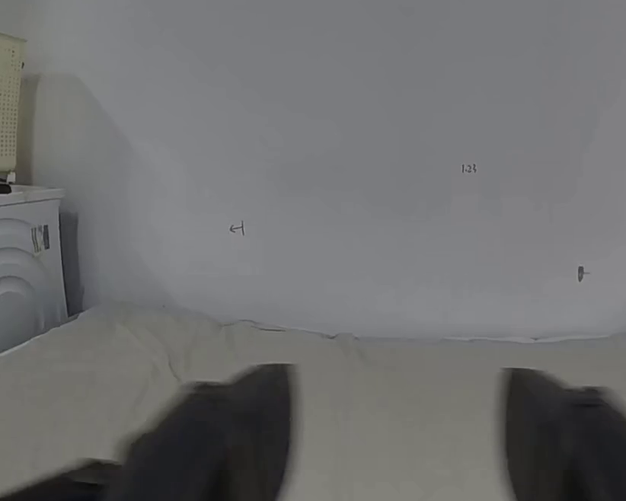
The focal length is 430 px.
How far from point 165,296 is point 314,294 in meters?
0.495

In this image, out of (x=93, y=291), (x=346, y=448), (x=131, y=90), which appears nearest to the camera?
(x=346, y=448)

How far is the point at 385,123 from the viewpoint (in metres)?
1.111

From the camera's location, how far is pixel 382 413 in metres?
0.769

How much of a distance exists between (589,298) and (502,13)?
85.6 centimetres

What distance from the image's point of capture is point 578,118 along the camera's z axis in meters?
0.980

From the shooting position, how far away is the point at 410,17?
40.90 inches

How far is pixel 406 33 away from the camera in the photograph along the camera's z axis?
1.050m

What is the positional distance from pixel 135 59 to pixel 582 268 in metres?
1.511

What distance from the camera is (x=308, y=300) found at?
1.247m

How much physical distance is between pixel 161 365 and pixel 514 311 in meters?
0.912

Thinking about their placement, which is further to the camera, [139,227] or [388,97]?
[139,227]

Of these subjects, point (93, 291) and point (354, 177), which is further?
point (93, 291)

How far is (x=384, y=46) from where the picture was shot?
1071 mm

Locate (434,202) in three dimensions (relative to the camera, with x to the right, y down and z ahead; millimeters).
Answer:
(322, -124, 1117)

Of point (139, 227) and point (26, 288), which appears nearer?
point (26, 288)

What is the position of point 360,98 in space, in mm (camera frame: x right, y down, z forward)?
(121, -408, 1114)

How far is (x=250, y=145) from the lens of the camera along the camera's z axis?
1212mm

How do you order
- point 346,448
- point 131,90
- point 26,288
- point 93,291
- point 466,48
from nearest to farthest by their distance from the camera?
point 346,448 → point 466,48 → point 26,288 → point 131,90 → point 93,291

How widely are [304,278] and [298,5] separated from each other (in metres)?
0.780

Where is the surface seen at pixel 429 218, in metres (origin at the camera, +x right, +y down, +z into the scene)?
(0.311, -0.082, 1.127)

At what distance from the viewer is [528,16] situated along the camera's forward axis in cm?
95.7

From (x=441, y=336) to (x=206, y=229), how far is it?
74.6 cm
